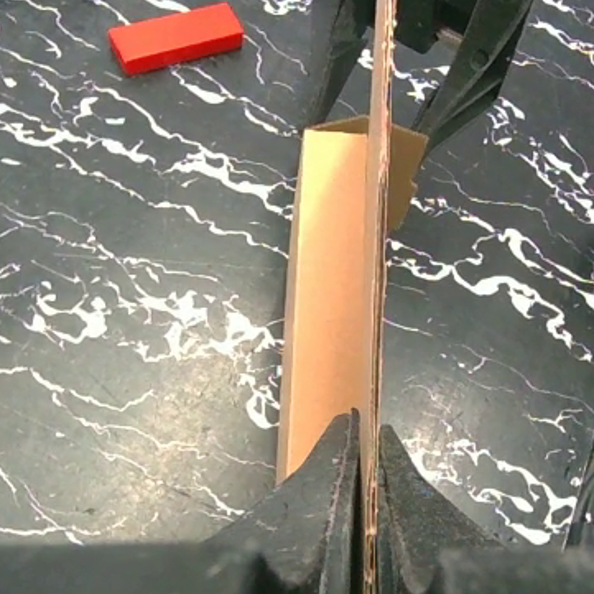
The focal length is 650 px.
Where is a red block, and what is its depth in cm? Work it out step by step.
Position in the image: (148, 45)
Endpoints: (116, 53), (239, 22)
Size in the image = sqrt((239 - 116)^2 + (53 - 22)^2) = 127 px
True size: about 8.8 cm
Depth = focal length * true size / size in the image = 650 * 8.8 / 127 = 45.0 cm
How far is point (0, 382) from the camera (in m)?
0.348
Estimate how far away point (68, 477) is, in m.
0.341
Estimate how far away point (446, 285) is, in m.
0.442
